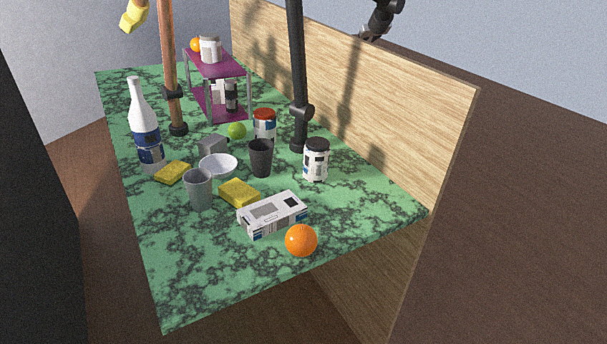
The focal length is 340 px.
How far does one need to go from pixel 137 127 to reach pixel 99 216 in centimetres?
154.2

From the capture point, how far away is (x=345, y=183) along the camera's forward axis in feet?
3.59

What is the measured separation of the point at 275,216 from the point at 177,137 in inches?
23.69

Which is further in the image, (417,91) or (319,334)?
(319,334)

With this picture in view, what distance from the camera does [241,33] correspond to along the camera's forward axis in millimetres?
1896

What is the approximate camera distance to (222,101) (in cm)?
150.2

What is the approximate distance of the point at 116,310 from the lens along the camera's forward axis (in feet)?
5.52

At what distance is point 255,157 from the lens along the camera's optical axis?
1035 millimetres

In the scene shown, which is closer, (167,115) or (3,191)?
(3,191)

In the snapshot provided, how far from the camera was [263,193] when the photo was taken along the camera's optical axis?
1.03 meters

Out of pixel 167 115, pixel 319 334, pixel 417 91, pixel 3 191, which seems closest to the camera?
pixel 417 91

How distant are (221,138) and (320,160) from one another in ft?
1.18

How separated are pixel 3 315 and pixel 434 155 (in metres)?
1.18

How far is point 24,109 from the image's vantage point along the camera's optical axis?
1653mm

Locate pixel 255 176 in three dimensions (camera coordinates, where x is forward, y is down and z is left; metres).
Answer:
(1.095, 0.015, 0.155)

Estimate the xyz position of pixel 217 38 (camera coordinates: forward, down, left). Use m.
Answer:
(1.340, -0.524, 0.339)

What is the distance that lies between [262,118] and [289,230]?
0.50 m

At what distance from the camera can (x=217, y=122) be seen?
4.474 feet

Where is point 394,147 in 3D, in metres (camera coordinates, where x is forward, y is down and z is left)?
(1.068, -0.077, -0.283)

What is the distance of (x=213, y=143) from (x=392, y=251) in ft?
2.38

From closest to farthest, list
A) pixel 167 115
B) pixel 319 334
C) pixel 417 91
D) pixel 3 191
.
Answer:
pixel 417 91, pixel 3 191, pixel 167 115, pixel 319 334

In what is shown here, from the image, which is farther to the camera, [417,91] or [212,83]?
[212,83]

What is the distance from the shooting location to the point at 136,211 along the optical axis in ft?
3.09
